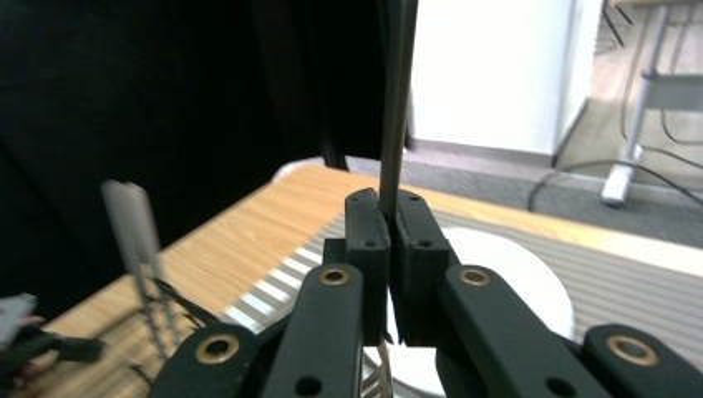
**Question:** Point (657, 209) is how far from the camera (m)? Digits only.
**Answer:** 1.364

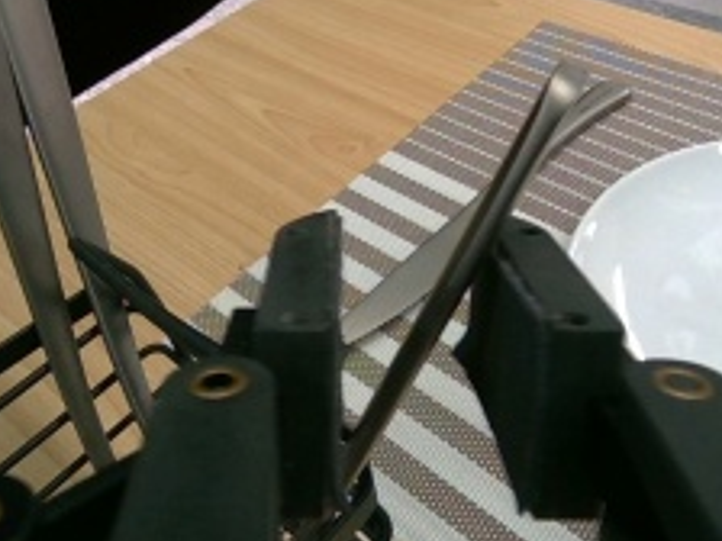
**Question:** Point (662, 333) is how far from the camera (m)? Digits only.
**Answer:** 0.266

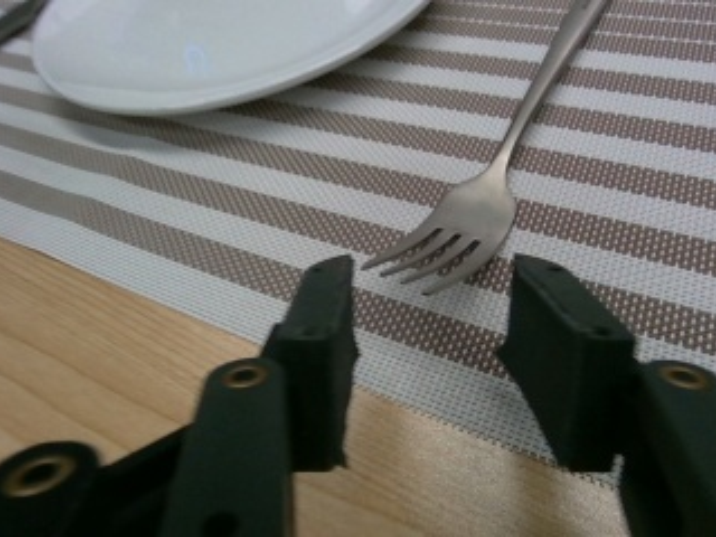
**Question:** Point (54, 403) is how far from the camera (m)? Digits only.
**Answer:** 0.141

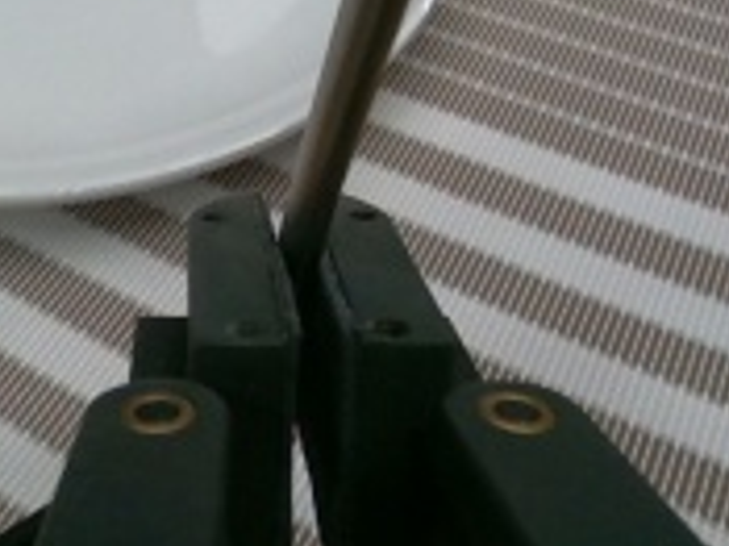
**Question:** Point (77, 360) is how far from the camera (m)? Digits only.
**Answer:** 0.169

